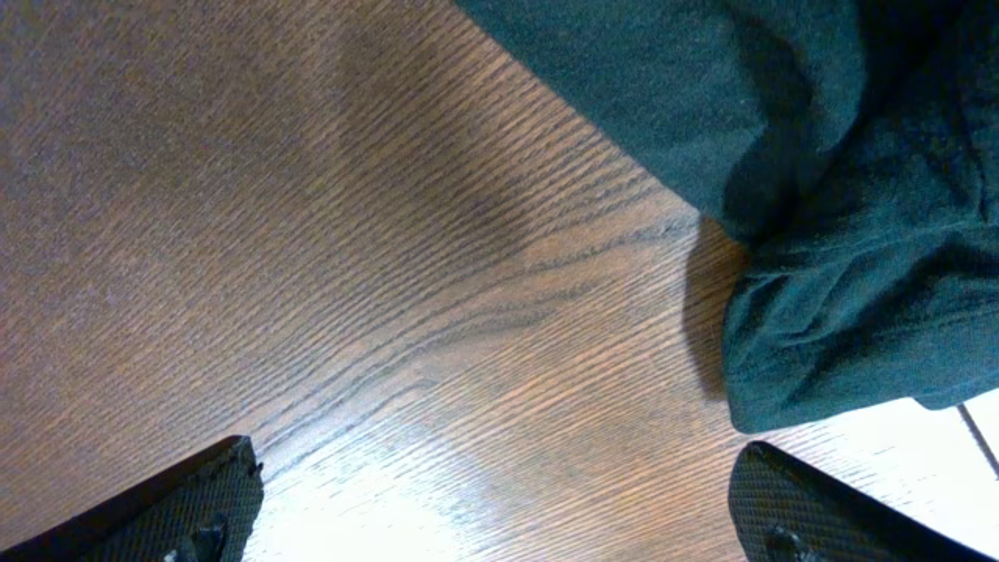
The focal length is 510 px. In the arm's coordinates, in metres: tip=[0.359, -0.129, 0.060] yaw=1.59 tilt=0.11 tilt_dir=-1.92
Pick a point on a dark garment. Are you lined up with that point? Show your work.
Dark garment: at (803, 110)
Where the gripper would land: (519, 307)
Error right in the image ~ 0.065 m
Error up in the image ~ 0.061 m
Image right, in the arm's axes = (cos(yaw), sin(yaw)) = (cos(1.59), sin(1.59)) = (-0.019, 1.000)
Image up, in the arm's axes = (-sin(yaw), cos(yaw)) = (-1.000, -0.019)
Move = error right * image right + error up * image up = 0.065 * (-0.019, 1.000) + 0.061 * (-1.000, -0.019) = (-0.062, 0.064) m
Target = tip + move = (0.359, -0.129) + (-0.062, 0.064) = (0.297, -0.065) m
Distance to move = sqrt((-0.062)**2 + 0.064**2) = 0.089 m
Lined up (within 0.02 m)? 0.089 >= 0.02, so no
